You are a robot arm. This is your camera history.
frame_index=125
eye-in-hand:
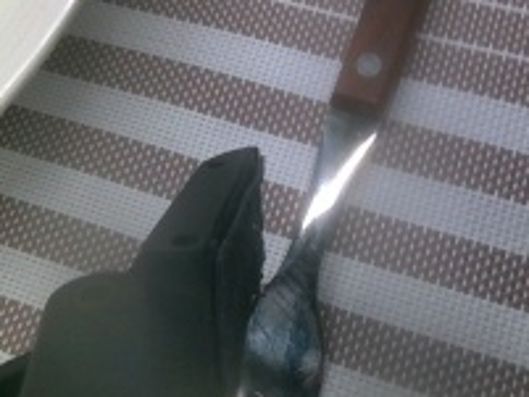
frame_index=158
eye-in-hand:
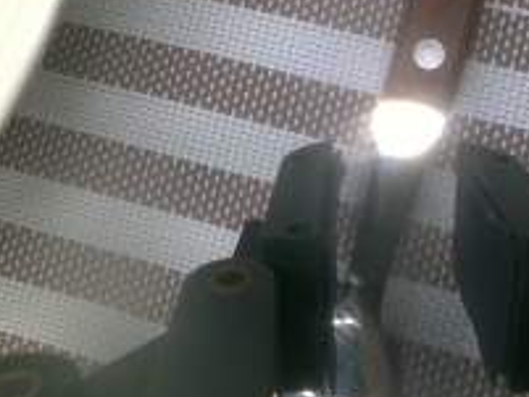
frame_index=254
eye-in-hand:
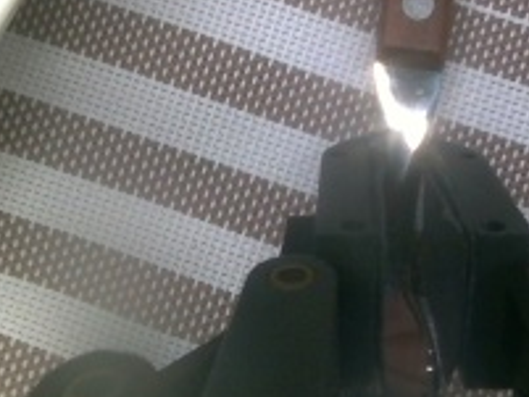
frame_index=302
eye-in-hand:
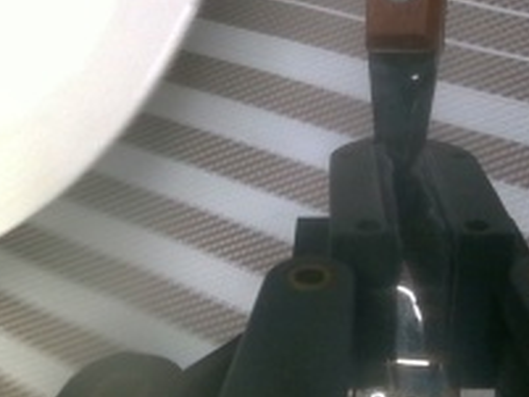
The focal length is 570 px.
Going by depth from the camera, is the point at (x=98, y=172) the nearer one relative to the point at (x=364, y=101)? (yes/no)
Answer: no
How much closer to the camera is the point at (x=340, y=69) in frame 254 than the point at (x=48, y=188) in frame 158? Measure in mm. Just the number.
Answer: 20
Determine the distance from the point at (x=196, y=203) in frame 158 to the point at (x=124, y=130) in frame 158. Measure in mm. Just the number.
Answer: 22
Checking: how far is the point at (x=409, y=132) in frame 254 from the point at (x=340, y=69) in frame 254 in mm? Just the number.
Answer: 22
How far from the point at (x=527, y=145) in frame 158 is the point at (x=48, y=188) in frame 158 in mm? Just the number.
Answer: 99
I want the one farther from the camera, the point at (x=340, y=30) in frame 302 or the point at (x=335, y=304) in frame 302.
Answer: point at (x=340, y=30) in frame 302
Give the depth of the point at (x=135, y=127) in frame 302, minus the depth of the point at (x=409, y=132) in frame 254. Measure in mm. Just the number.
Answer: 91
